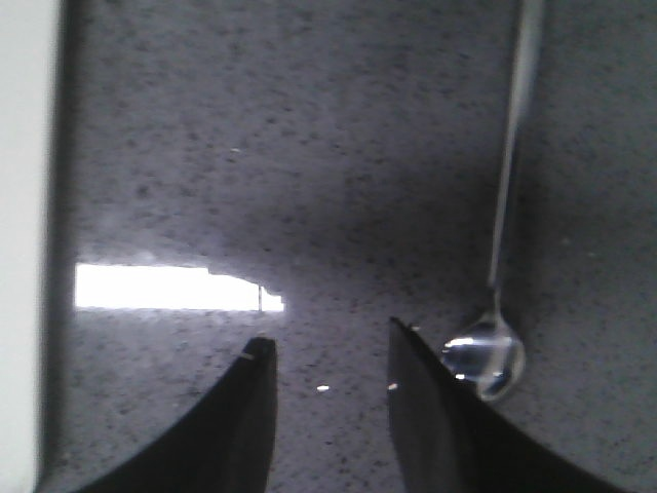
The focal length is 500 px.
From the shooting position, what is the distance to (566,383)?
0.222 metres

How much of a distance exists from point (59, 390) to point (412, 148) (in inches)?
7.03

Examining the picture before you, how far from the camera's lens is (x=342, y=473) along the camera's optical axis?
22.3 centimetres

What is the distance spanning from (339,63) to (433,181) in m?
0.061

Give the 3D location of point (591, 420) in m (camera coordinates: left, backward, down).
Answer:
(-0.118, -0.225, 0.082)

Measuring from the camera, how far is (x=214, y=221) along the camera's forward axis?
0.208m

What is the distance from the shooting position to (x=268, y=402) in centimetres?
10.0

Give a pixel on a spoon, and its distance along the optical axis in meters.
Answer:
(485, 355), 0.217 meters

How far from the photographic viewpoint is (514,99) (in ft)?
0.679

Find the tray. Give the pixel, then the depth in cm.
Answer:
(26, 204), 20.3 cm

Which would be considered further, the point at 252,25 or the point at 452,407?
the point at 252,25

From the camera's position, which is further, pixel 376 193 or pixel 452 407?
pixel 376 193

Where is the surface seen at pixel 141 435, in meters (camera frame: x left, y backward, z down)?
(0.079, -0.217, 0.086)

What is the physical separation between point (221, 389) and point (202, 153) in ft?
0.442

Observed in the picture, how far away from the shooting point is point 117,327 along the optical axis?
0.212m

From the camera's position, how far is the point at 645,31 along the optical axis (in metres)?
0.207

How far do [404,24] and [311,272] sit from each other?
10.7 centimetres

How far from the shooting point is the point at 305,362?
0.216 meters

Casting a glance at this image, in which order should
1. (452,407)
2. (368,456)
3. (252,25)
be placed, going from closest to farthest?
(452,407) < (252,25) < (368,456)
